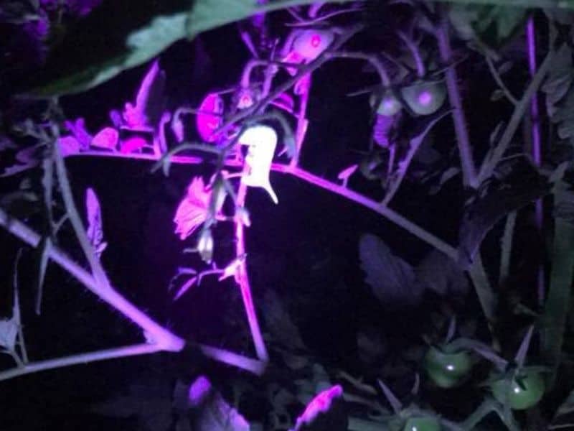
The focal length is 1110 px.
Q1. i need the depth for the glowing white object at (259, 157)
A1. 50.8 centimetres

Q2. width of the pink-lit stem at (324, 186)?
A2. 0.5 centimetres

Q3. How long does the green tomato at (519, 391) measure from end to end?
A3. 2.5 centimetres

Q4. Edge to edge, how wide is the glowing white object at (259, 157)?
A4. 1.3 centimetres

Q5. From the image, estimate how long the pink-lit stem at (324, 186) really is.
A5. 20.8 centimetres

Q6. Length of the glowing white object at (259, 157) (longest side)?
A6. 3.6 centimetres

